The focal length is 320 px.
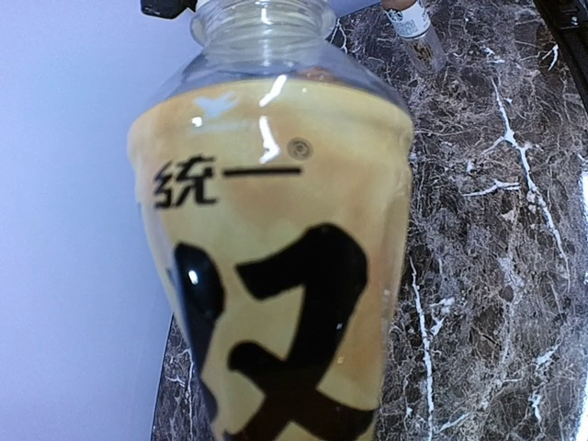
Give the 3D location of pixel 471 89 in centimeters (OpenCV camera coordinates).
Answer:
(25.7, -18.3, 36.0)

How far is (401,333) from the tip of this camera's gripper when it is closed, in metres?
0.269

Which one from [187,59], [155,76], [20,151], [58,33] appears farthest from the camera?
[187,59]

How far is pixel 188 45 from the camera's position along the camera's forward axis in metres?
0.702

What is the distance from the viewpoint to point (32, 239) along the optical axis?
429 millimetres

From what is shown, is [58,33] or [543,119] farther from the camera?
[58,33]

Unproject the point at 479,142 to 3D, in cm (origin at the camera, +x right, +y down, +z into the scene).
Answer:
(23.9, -9.7, 33.3)

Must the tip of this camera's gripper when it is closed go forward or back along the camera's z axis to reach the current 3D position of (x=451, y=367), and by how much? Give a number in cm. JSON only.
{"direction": "forward", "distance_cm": 17.7}

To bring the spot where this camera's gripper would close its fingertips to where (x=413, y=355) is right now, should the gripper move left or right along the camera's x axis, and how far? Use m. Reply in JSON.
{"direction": "right", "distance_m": 0.135}

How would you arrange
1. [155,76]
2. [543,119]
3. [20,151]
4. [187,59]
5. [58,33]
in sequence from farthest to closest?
1. [187,59]
2. [155,76]
3. [58,33]
4. [20,151]
5. [543,119]

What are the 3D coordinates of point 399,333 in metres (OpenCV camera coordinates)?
(0.126, 0.124, 0.322)

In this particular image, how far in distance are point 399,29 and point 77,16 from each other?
0.642 meters

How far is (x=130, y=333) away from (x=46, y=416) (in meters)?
0.254

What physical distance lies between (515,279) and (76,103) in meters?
0.747

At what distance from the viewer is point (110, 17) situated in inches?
21.08

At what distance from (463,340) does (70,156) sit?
2.208ft

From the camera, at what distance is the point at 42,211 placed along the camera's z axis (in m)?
0.447

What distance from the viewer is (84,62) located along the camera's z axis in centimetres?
50.3

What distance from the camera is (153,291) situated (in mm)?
608

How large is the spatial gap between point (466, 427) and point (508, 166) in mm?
288

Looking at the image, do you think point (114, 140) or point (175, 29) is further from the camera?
point (175, 29)

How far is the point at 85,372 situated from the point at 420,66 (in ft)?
2.598

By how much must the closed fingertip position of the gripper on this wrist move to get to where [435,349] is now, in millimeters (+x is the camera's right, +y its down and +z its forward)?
(154, 81, 196)

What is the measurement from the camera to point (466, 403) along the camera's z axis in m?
0.244

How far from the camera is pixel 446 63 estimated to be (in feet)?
1.317

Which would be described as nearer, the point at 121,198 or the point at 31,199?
the point at 31,199

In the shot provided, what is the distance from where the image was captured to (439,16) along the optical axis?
438mm
